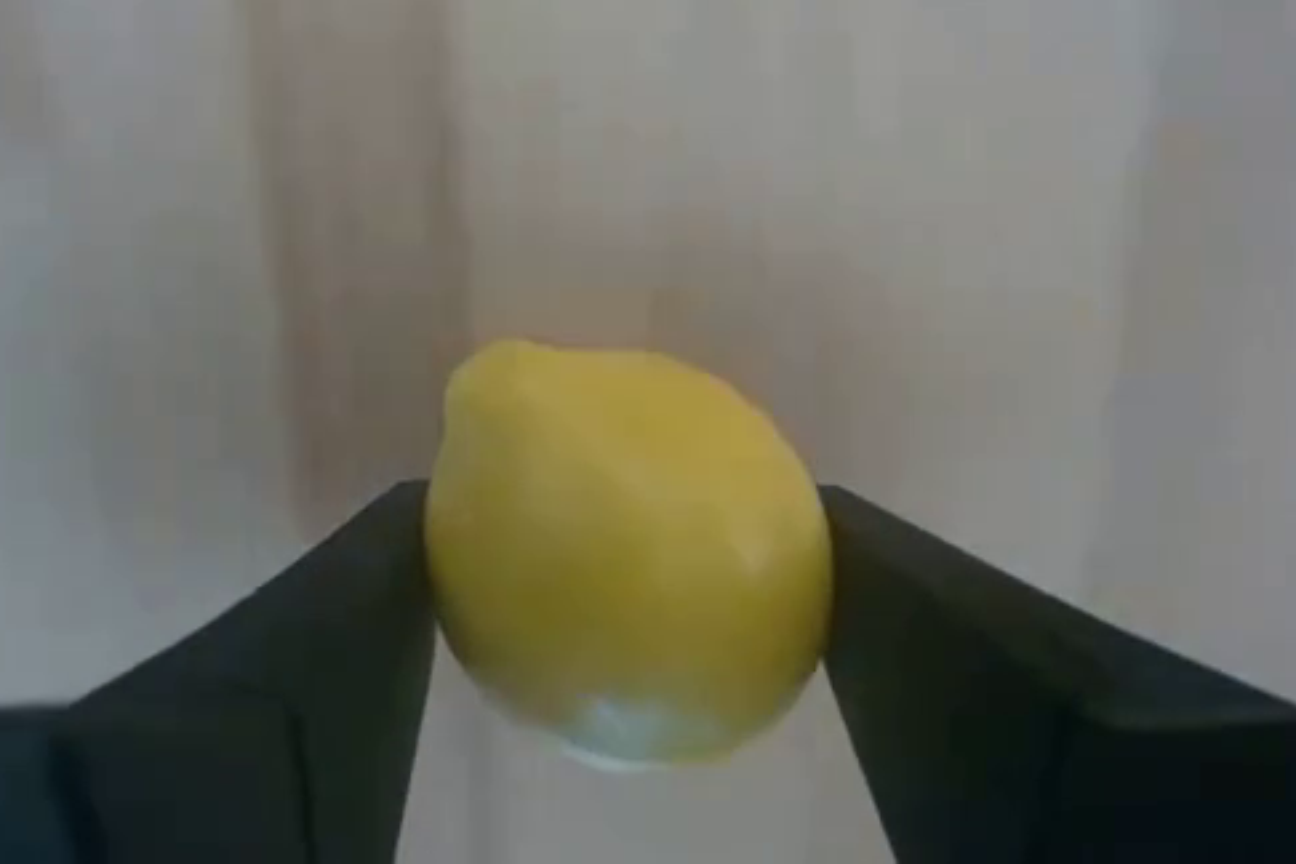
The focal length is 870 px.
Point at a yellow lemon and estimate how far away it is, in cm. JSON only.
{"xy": [628, 553], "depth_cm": 8.8}
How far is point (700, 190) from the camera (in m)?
0.114
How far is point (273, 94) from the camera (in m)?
0.105
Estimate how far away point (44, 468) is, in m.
0.114
